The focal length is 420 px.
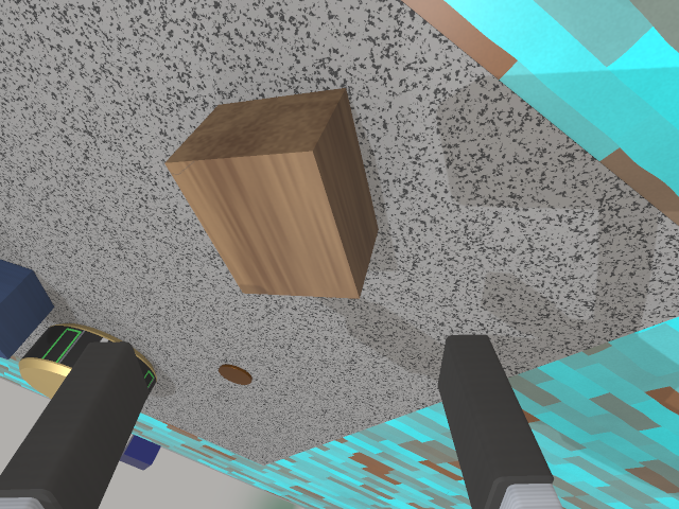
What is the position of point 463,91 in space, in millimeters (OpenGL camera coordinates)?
(33, 44, -112)

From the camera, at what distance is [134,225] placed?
0.191 m

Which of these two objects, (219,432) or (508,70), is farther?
(219,432)

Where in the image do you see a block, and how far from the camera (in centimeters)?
[282, 193], 10.9 centimeters

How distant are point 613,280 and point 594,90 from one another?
7.2 cm

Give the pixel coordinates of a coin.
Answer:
[234, 374]

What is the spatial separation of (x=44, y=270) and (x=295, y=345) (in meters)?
0.154

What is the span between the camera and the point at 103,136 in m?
0.156

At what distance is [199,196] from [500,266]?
0.350 ft

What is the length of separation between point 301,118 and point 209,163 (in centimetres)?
2.7

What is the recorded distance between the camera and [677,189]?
0.385ft

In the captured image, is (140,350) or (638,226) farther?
(140,350)

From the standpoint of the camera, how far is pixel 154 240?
0.196 m

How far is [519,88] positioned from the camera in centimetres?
10.9

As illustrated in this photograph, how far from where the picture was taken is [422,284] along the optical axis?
17.2 centimetres

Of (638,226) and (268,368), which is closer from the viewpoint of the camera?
(638,226)

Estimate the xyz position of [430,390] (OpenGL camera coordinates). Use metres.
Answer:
(0.051, -0.076, -0.234)

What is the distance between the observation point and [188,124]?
14.3 cm

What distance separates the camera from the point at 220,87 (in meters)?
0.129
